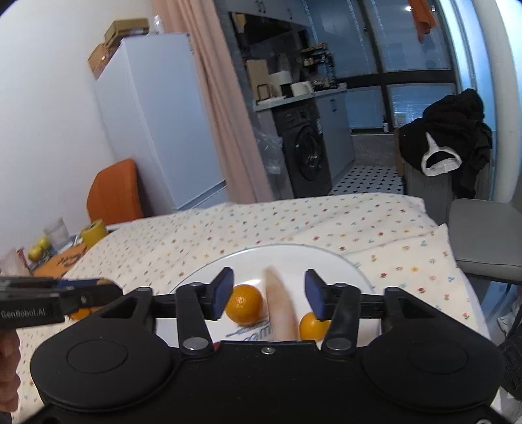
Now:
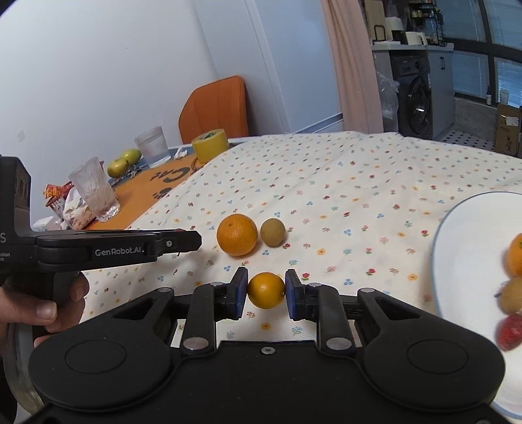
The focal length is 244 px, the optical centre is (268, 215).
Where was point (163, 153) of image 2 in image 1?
[65, 241]
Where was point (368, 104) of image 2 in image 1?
[250, 166]
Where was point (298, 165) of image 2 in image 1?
[141, 247]
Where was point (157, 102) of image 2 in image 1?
[67, 187]
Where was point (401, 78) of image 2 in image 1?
[288, 131]
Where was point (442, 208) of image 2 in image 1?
hidden
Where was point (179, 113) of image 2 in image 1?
[87, 196]
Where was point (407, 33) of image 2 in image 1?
[293, 85]
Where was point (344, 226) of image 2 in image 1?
hidden
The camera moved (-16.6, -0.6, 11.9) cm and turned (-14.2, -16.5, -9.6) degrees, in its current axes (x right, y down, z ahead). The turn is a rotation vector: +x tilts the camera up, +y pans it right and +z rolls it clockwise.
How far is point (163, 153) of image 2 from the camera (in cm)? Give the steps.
Match in image 1: (65, 241)
Lens distortion: too large to triangulate
Estimated depth ~ 62.5 cm
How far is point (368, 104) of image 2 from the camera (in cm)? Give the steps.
Match in image 1: (250, 166)
Lens distortion: too large to triangulate
Estimated depth ~ 105.2 cm
